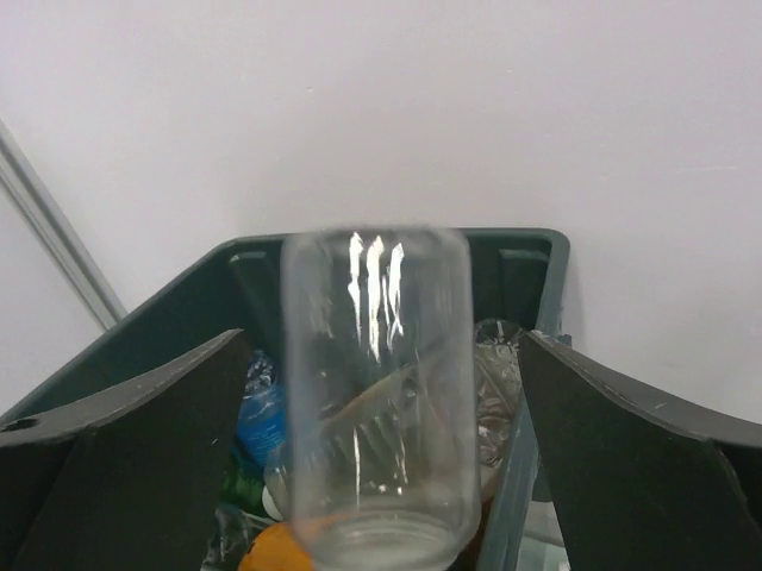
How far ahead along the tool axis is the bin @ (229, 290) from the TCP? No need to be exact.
Estimated 20 cm.
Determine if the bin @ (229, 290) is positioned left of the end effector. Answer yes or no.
yes
